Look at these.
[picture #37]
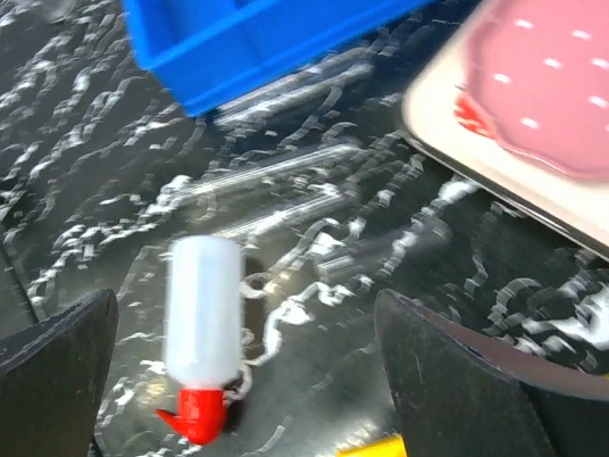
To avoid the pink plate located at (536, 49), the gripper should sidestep left.
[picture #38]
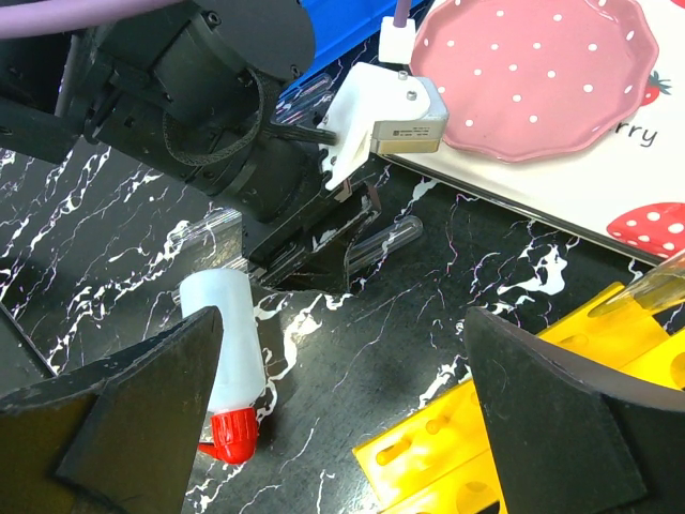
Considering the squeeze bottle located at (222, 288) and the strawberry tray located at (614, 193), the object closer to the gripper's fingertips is the squeeze bottle.
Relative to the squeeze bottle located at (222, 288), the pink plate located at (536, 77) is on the right in the image.
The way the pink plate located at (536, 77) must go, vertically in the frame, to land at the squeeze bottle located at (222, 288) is down.
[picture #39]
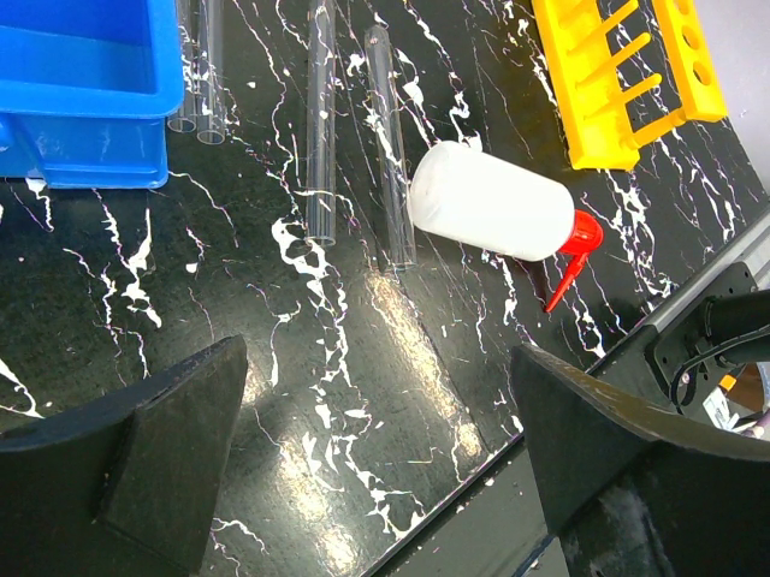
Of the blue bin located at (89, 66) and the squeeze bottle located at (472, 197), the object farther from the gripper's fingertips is the blue bin.
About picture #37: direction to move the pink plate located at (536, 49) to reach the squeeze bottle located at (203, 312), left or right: left
